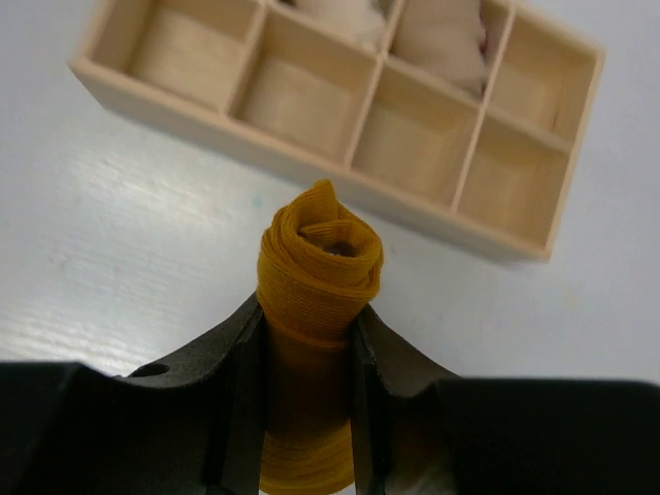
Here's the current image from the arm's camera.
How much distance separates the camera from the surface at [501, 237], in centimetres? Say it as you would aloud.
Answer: twenty-six centimetres
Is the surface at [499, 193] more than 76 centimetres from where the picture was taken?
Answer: no
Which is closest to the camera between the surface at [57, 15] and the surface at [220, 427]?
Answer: the surface at [220, 427]
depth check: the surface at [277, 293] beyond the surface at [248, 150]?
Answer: no
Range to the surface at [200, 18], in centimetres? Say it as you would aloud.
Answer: twenty-six centimetres
